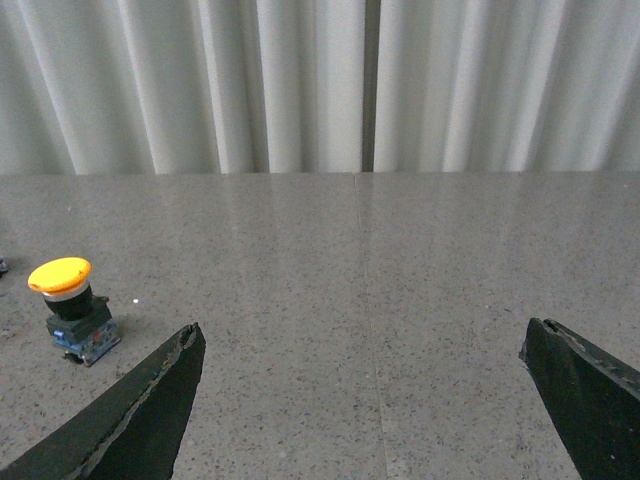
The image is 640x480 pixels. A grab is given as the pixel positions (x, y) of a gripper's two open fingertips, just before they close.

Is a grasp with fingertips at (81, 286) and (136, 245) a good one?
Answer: No

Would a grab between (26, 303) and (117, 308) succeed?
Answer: Yes

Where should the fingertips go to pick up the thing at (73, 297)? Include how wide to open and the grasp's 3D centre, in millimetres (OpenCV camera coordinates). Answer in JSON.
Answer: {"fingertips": [[24, 321], [115, 288]], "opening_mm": 61, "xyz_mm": [-185, 45, 295]}

